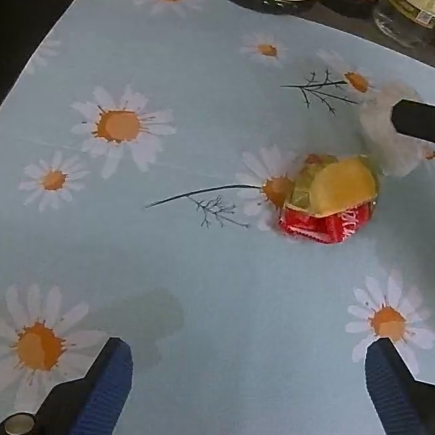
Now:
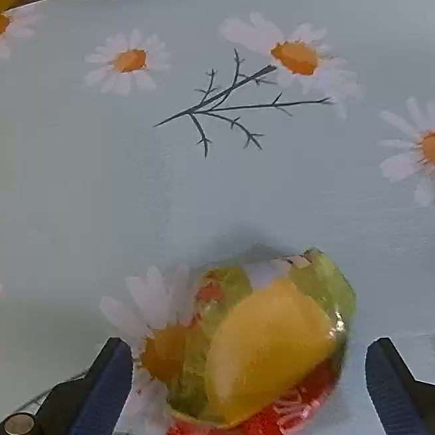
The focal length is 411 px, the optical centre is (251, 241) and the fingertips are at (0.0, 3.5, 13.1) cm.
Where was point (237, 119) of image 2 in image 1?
[325, 99]
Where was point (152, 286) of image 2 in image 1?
[273, 155]
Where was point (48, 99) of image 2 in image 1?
[215, 50]
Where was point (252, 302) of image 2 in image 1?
[338, 165]
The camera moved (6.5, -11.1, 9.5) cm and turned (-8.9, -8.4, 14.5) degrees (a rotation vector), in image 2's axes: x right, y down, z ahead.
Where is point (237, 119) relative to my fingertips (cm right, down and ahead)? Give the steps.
In image 1: (325, 99)
Lens distortion: too large to triangulate
Depth by eye ≈ 16.0 cm
Right of the camera ≈ -0.6 cm
Down from the camera ≈ -4.9 cm
Offset = (right, down, depth) - fingertips = (-0.6, -4.9, 16.0) - (0.0, 3.5, 13.1) = (-0.6, -8.4, 2.9) cm
Between the fingers? no
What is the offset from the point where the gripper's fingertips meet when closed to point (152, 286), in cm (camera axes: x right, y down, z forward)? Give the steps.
In image 1: (273, 155)
Lens distortion: small
With the camera's turn undone = (273, 155) rotated by (8.9, 8.4, -14.5) degrees = (304, 73)
Parallax in y = 73 - 286 = -213 px
Pixels from centre = 73 - 241 = -168 px
Depth = (focal length * move down - pixels from centre * move ahead) / parallax = (411 * (-11.1) - (-168) * 9.5) / (-213) = (-4562.1 - (-1596)) / (-213) = -2966.1 / (-213) = 13.9 cm
Right of the camera ≈ -3.5 cm
Down from the camera ≈ 1.6 cm
Offset = (right, down, depth) - fingertips = (-3.5, 1.6, 13.9) - (0.0, 3.5, 13.1) = (-3.5, -1.9, 0.8) cm
Between the fingers? maybe
